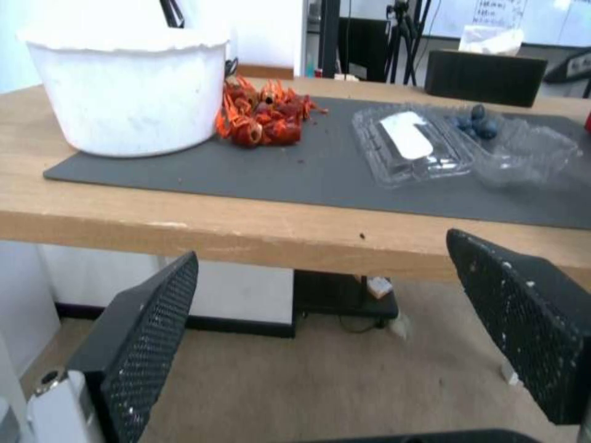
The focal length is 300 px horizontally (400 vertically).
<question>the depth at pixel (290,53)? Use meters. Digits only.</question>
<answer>0.778</answer>
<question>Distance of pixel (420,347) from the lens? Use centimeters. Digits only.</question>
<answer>118.8</answer>
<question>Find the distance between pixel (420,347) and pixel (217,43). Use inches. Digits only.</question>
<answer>45.7</answer>
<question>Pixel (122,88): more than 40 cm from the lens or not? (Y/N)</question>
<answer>N</answer>
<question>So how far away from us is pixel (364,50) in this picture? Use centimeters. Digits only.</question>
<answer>257.4</answer>
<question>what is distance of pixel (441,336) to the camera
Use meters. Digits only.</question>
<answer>1.230</answer>
